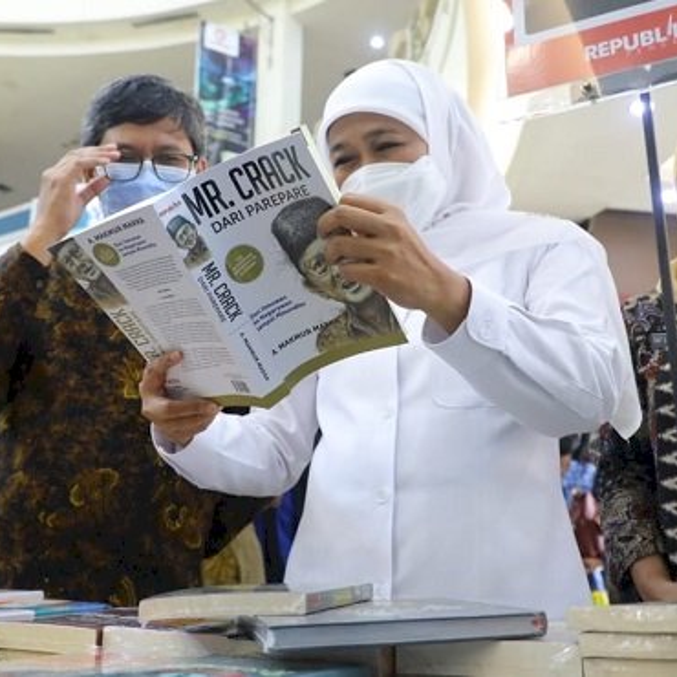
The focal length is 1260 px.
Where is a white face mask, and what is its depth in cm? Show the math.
Position in the image: (403, 187)
Edges: (350, 174), (445, 196)
Size in the image = √((445 - 350)² + (196 - 174)²) = 98 px
Physical size ≈ 13.5 cm
Distance from the camera = focal length · physical size / size in the image = 1260 · 13.5 / 98 = 173.6 cm
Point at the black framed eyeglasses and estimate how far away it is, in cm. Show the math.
Position in the image: (156, 165)
Edges: (105, 171), (196, 165)
Size in the image = √((196 - 105)² + (171 - 165)²) = 91 px
Physical size ≈ 15.0 cm
Distance from the camera = focal length · physical size / size in the image = 1260 · 15.0 / 91 = 207.7 cm
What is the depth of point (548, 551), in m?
1.621
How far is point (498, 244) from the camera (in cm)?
175.3
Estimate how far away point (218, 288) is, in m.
1.466
